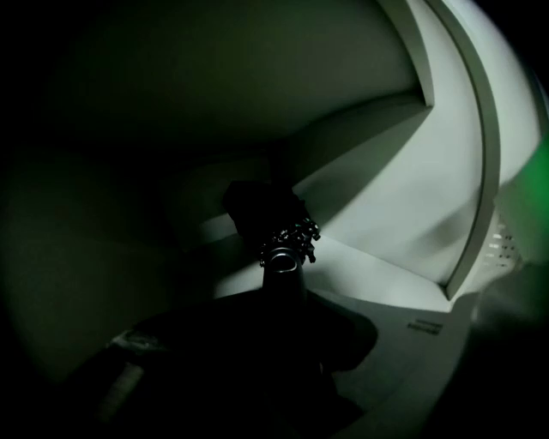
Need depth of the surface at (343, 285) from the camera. approx. 13.7cm
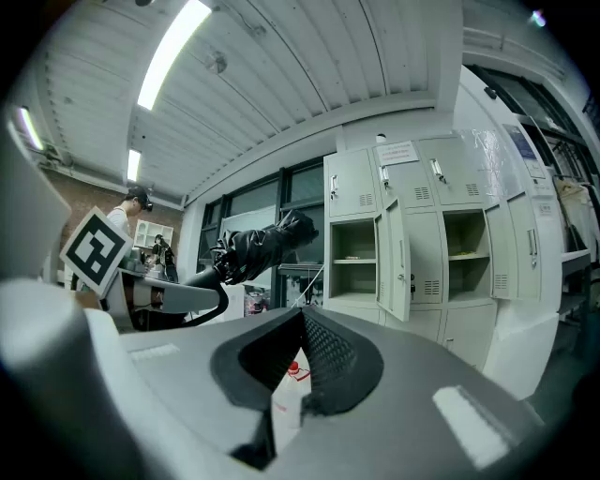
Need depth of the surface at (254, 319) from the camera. approx. 8.5cm
